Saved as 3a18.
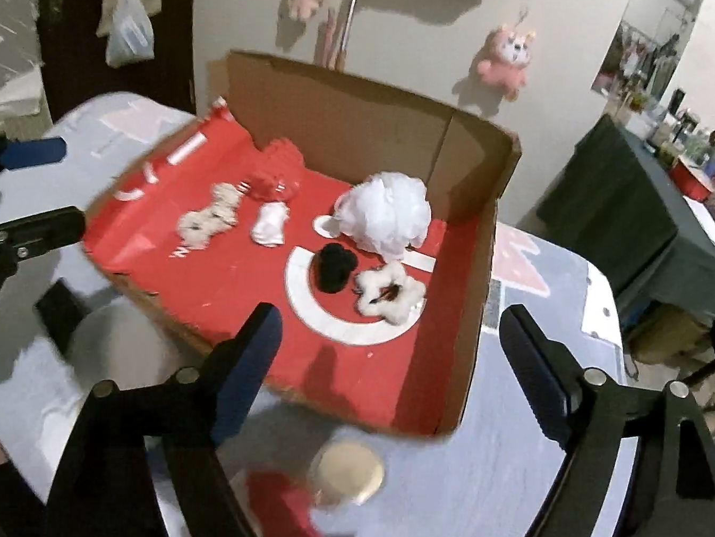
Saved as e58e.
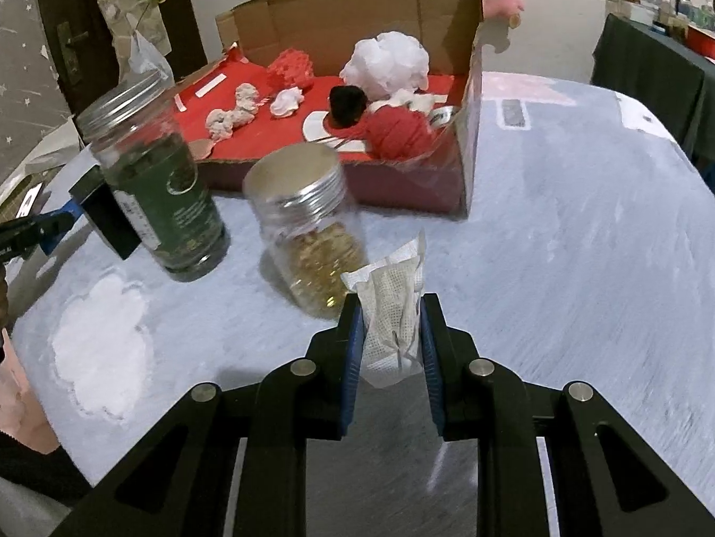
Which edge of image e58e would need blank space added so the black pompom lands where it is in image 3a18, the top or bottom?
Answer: top
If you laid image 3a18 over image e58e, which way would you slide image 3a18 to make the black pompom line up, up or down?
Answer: up
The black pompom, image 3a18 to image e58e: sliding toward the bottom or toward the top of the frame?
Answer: toward the top
